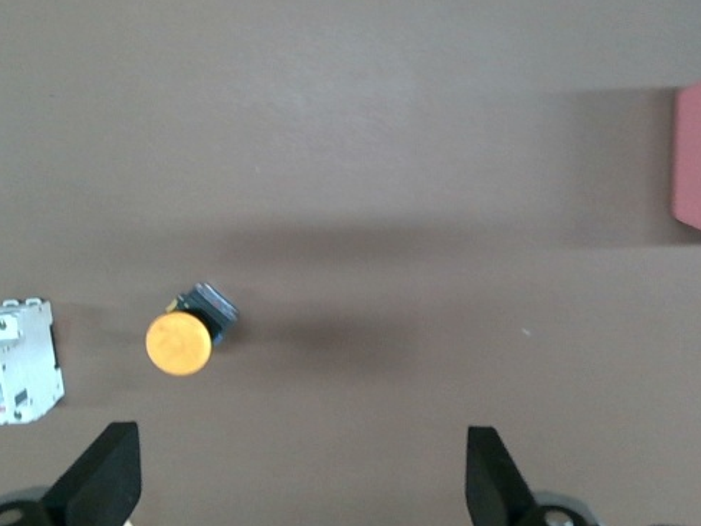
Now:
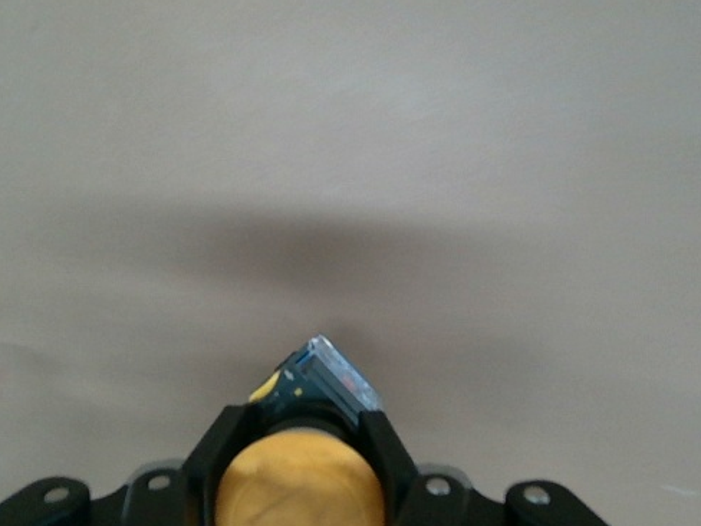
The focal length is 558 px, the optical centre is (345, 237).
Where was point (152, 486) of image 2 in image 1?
on the gripper
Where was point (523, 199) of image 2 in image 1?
[381, 154]
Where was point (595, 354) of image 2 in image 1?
[448, 249]
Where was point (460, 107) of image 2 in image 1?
[328, 102]
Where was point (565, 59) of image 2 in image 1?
[390, 60]
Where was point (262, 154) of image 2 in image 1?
[207, 154]
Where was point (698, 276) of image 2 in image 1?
[507, 186]
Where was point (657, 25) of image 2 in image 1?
[446, 27]
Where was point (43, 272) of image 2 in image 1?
[82, 253]
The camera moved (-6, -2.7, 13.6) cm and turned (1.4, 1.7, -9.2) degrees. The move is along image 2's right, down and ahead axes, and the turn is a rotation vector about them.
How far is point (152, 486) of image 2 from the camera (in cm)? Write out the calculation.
Match in image 1: it moves with the camera, so can't triangulate
Depth by eye ~ 11.7 cm
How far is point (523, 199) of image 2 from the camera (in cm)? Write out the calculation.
Match in image 1: (381, 154)
Lens distortion: small
Corrected for the turn = (381, 154) rotated by (-1.4, -1.7, 9.2) degrees = (376, 173)
Parallax in x = 376 - 523 = -147 px
Pixels from centre = 376 - 345 = 31 px
Depth = (focal length * move right - pixels from centre * move ahead) / parallax = (558 * (-6) - 31 * 13.6) / (-147) = (-3348 - 421.6) / (-147) = -3769.6 / (-147) = 25.6 cm
